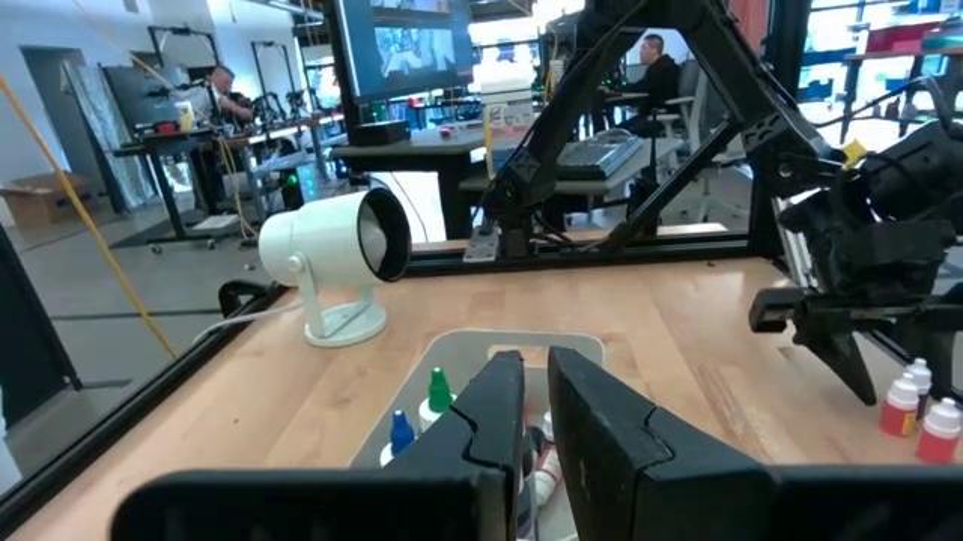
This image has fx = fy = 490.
At what distance from the camera does the grey tray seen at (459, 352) appear, in inches? Leave out the unit.
=> 16.4
lateral offset of the grey tray from the gripper fingers, in inches? Leave out the unit. Use signs: + is left.
=> 1.3
